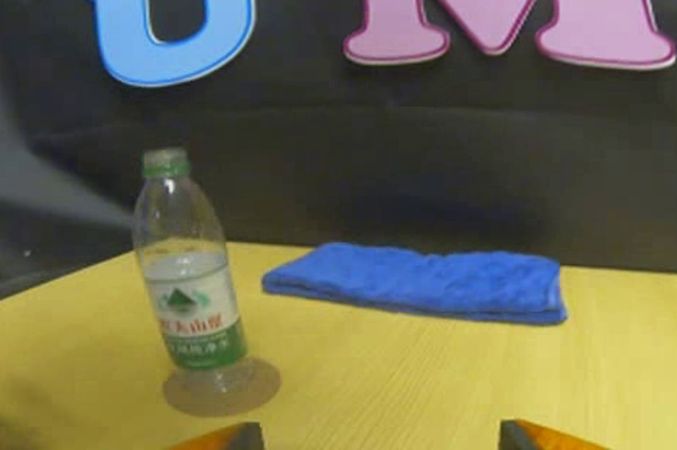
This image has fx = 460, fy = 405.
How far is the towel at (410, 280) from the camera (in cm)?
54.9
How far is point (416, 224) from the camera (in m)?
0.62
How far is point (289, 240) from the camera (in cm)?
69.9
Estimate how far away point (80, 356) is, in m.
0.38
